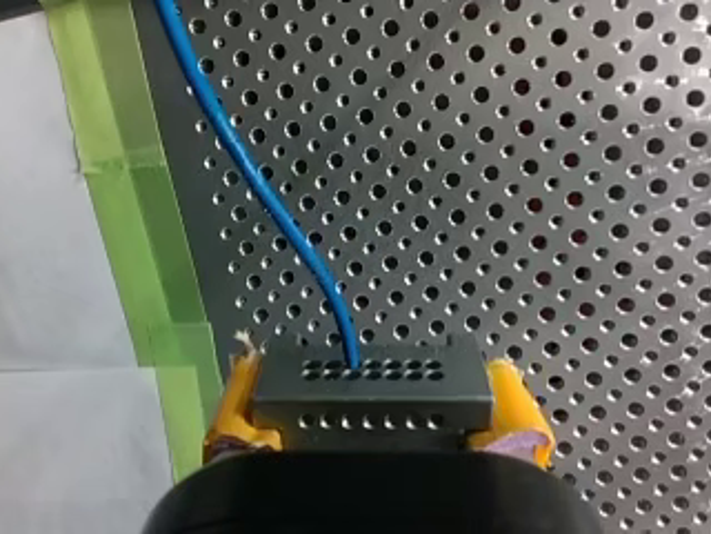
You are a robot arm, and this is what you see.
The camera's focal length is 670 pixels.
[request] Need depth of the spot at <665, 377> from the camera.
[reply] From the viewpoint of this photo, the spot at <665, 377> is 36.1 centimeters away.
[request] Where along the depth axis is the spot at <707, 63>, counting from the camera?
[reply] The spot at <707, 63> lies at roughly 32.3 centimeters from the camera.
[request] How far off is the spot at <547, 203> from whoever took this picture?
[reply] Measured from the camera, the spot at <547, 203> is 35.0 centimeters away.
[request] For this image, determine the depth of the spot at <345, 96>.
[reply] The range from the camera to the spot at <345, 96> is 36.0 centimeters.
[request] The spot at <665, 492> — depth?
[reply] From where the picture was taken, the spot at <665, 492> is about 37.6 centimeters away.
